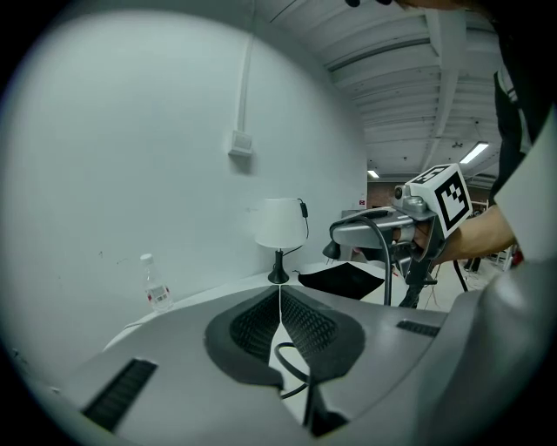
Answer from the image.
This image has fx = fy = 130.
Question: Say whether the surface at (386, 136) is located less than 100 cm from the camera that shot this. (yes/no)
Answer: No.

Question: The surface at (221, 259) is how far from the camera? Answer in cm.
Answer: From the viewpoint of this photo, the surface at (221, 259) is 48.4 cm away.

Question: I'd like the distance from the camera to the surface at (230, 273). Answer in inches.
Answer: The range from the camera to the surface at (230, 273) is 20.2 in.

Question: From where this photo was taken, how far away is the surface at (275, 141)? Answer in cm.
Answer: The estimated depth of the surface at (275, 141) from the camera is 57.4 cm.

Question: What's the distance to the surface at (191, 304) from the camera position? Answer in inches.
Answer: In camera coordinates, the surface at (191, 304) has a depth of 14.6 in.

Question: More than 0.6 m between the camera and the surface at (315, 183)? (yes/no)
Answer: Yes.

